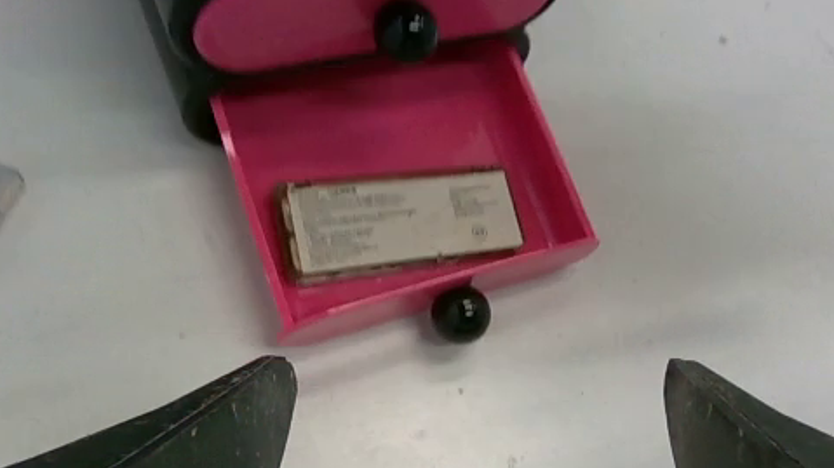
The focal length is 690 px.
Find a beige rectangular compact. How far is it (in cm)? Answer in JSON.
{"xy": [383, 221], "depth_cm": 35.3}
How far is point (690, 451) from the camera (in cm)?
13.1
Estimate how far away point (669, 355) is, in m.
0.406
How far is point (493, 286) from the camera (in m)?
0.377
